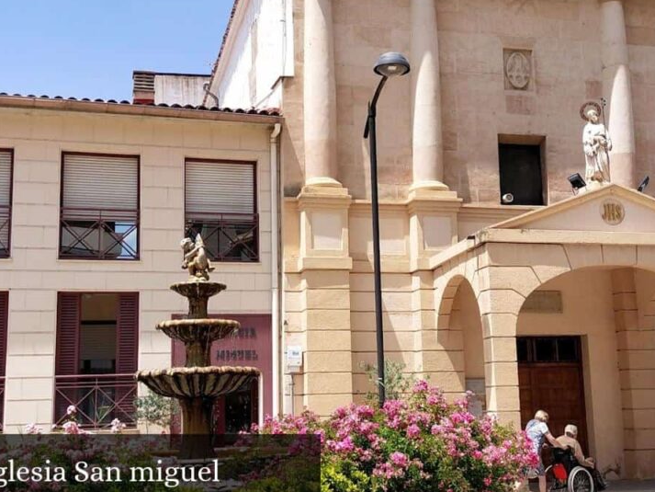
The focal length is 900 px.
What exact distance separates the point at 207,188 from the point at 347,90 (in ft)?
11.2

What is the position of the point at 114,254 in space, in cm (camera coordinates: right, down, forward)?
(-404, 16, 1712)

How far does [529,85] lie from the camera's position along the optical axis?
18.9m

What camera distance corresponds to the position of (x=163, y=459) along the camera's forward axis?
1045 cm

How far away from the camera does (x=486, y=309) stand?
1478 centimetres

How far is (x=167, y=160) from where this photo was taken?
17.5 m

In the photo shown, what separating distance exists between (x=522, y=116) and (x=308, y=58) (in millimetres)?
4692

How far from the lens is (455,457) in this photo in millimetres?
10116

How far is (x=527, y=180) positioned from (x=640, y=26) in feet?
14.9

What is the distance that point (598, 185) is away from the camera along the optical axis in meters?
16.5

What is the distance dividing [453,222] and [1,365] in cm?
885

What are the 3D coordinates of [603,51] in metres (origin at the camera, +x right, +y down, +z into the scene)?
(6.02, -4.25, 19.43)

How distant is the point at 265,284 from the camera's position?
1738cm

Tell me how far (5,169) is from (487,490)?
36.6ft

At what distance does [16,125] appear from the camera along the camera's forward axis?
1693cm

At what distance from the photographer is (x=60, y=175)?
1703 centimetres

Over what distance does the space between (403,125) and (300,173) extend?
2.36m

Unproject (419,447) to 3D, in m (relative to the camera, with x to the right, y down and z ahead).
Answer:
(1.04, 2.27, 10.11)
